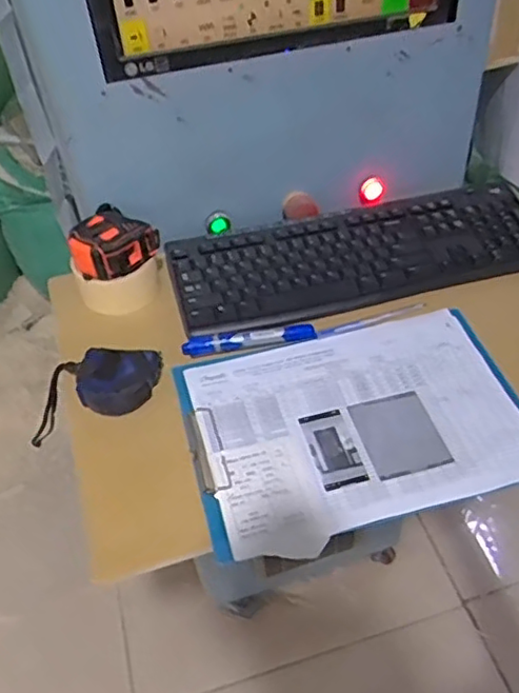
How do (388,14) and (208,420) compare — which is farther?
(388,14)

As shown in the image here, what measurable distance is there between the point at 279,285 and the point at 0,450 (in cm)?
151.6

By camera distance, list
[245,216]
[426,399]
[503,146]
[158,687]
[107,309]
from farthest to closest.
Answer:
[158,687], [503,146], [245,216], [107,309], [426,399]

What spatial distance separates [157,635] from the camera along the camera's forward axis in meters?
1.519

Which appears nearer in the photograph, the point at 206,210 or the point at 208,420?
the point at 208,420

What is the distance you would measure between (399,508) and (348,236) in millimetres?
354

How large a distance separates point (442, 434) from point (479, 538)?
46.18 inches

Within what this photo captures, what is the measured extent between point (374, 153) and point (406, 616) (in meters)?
1.221

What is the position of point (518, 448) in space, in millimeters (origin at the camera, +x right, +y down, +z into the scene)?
(238, 94, 581)

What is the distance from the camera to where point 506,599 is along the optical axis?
1.577 metres

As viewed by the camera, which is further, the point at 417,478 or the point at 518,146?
the point at 518,146

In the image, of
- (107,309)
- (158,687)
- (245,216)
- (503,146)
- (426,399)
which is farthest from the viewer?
(158,687)

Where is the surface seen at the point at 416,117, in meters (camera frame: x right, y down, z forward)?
(0.190, -0.275, 0.789)

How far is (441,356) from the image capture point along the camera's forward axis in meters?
0.667

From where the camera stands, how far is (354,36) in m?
0.693

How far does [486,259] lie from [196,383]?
370mm

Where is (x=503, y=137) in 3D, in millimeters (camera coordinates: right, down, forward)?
(331, -282, 879)

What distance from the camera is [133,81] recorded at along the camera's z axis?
2.180ft

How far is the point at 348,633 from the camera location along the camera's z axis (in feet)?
5.144

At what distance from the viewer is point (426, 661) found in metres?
1.526

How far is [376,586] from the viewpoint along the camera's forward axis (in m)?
1.632

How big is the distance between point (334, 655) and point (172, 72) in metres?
1.383

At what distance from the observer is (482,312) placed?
0.781 meters
